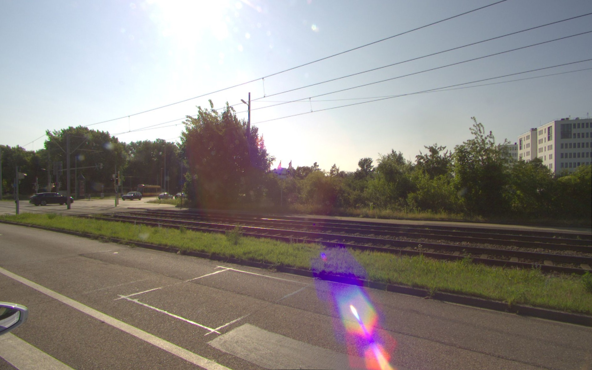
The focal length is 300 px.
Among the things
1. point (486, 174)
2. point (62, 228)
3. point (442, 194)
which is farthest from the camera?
point (442, 194)

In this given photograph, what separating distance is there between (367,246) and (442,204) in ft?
51.1

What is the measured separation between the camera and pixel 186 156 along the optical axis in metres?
32.3

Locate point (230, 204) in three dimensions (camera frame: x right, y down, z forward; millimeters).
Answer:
(-7011, 1369, 32033)

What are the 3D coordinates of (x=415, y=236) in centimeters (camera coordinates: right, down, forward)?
(450, 165, 1142)

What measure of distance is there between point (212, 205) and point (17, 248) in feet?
76.8

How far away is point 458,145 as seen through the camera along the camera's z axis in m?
18.7

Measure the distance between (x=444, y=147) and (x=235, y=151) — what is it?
25313 millimetres

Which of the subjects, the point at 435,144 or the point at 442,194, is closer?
the point at 442,194

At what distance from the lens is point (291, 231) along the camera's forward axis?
13426mm

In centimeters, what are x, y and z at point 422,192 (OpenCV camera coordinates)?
(878, 12, 2109)

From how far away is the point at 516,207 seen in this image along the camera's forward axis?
61.0 feet

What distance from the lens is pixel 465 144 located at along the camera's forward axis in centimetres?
1804

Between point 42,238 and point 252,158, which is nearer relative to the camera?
point 42,238

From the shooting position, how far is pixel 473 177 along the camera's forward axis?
1843cm

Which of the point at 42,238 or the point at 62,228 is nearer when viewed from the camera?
the point at 42,238

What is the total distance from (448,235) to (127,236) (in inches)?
464

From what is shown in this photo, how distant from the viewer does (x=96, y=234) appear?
10.5m

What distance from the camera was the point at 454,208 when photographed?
64.7ft

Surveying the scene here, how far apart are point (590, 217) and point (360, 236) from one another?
12880 millimetres

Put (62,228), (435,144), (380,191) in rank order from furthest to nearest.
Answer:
(435,144), (380,191), (62,228)

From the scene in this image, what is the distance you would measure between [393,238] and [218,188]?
979 inches

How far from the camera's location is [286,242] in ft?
33.6
